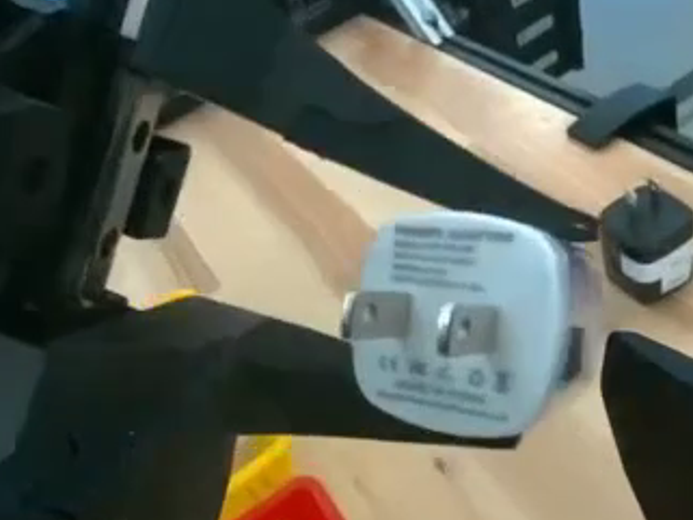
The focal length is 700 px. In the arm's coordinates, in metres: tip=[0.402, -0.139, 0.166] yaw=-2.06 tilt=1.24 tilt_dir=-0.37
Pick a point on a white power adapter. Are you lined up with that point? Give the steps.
White power adapter: pixel (473, 307)
Where the gripper would land if lowered straight down: (429, 361)
Offset right in the picture ≈ 0.011 m
Offset up in the picture ≈ -0.006 m, after correcting for the viewing angle (in raw pixels, the point is above the landing spot)
Picture right, in the arm's axes = (cos(yaw), sin(yaw)) = (cos(-2.06), sin(-2.06)) = (-0.470, -0.883)
Picture up, in the arm's axes = (-sin(yaw), cos(yaw)) = (0.883, -0.470)
Move = offset right × picture right + offset up × picture up = 0.011 × (-0.470, -0.883) + (-0.006) × (0.883, -0.470) = (-0.010, -0.007) m
New position = tip + move = (0.402, -0.139) + (-0.010, -0.007) = (0.392, -0.146) m
Length of the move = √((-0.010)² + (-0.007)²) = 0.012 m
Lined up (within 0.02 m)? 0.012 < 0.02, so yes
